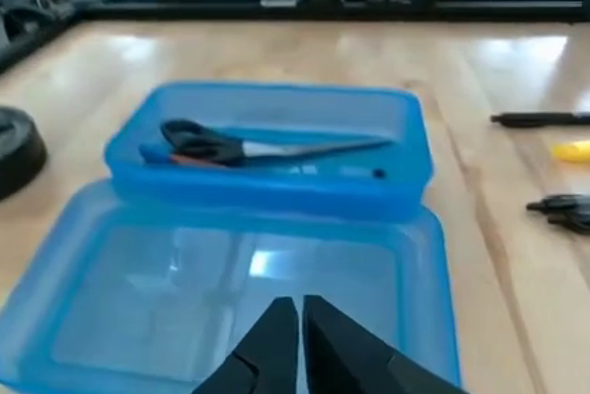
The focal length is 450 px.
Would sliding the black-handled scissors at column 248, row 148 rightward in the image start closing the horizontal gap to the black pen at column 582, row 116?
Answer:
yes
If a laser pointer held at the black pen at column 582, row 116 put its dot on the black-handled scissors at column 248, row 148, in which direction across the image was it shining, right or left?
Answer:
left
